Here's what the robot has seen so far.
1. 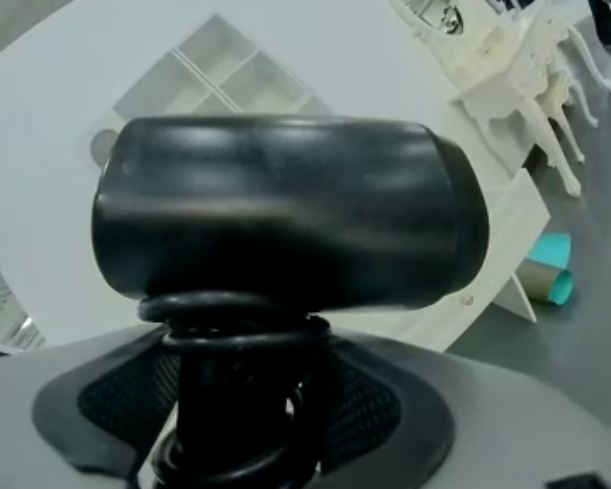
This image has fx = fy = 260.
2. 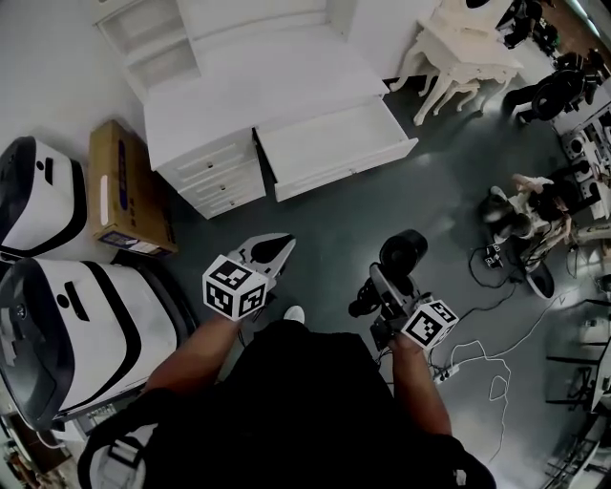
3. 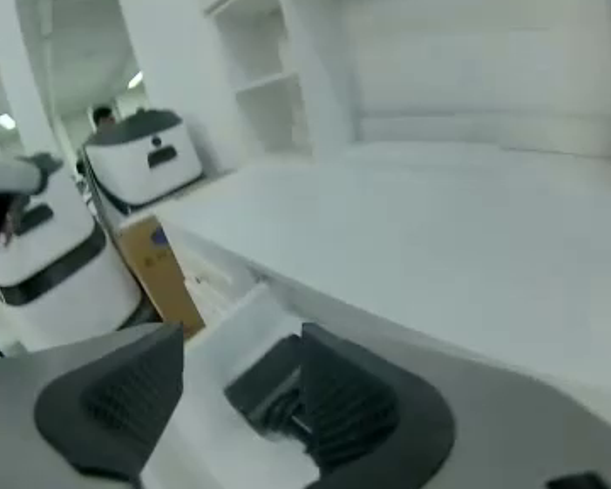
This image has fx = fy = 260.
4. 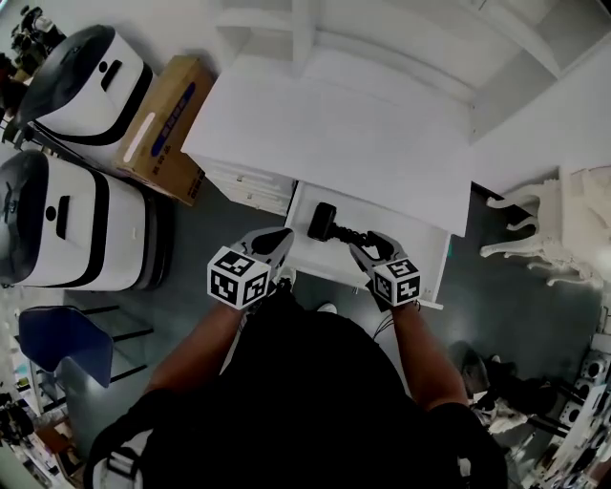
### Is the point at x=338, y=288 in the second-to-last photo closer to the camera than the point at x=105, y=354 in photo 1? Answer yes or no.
No

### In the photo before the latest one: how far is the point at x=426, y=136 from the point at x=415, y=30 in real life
11 inches

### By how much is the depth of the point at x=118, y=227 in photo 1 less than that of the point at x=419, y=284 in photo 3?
9 inches

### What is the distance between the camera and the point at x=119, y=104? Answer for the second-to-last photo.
146 inches

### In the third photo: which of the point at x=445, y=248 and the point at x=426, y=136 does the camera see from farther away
The point at x=426, y=136

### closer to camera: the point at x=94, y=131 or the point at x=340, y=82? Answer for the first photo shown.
The point at x=94, y=131

